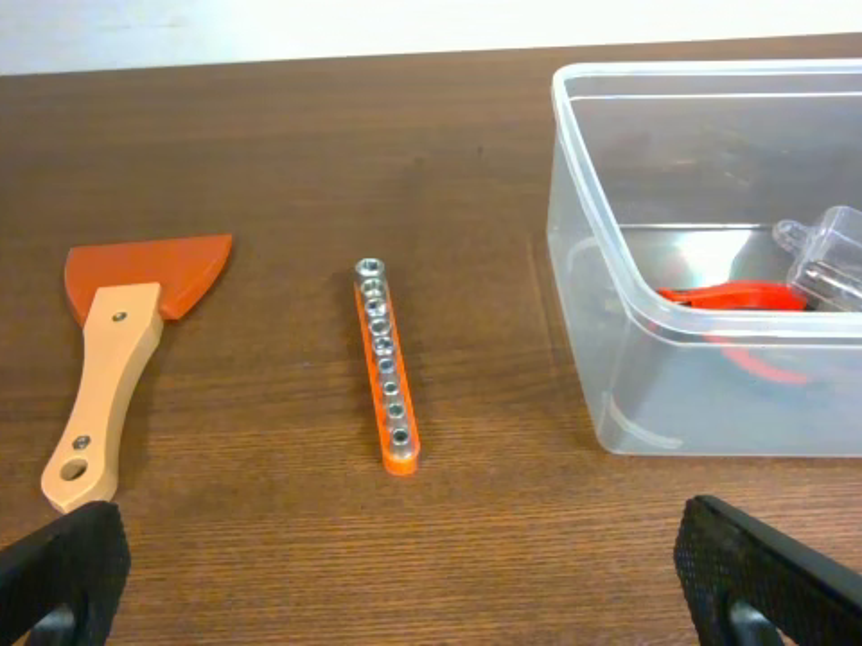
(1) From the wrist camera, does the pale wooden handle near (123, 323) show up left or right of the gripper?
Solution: left
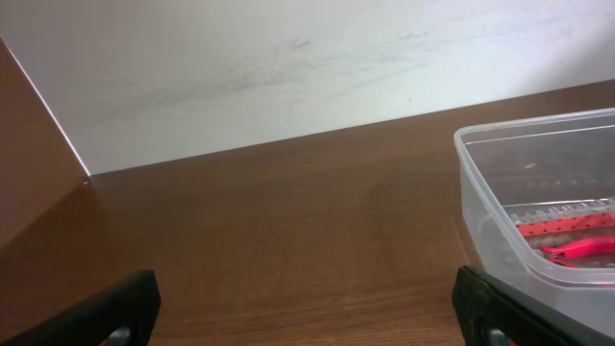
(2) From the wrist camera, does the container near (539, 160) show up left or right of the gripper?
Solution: right
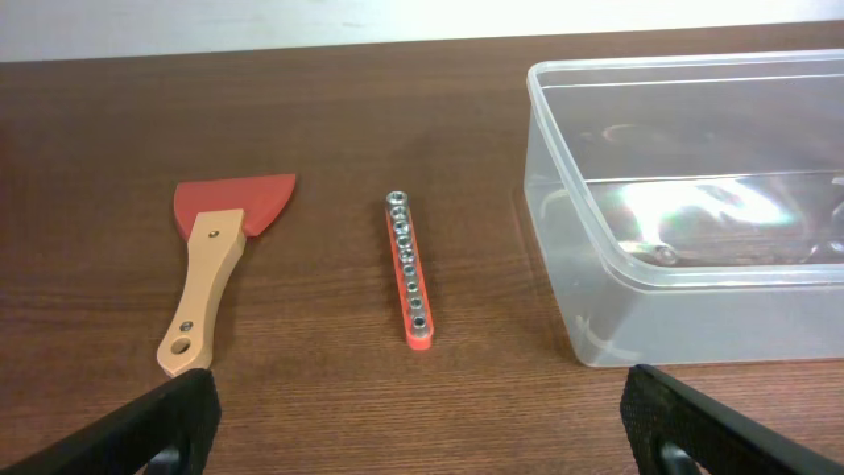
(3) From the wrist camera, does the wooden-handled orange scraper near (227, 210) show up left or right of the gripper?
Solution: left
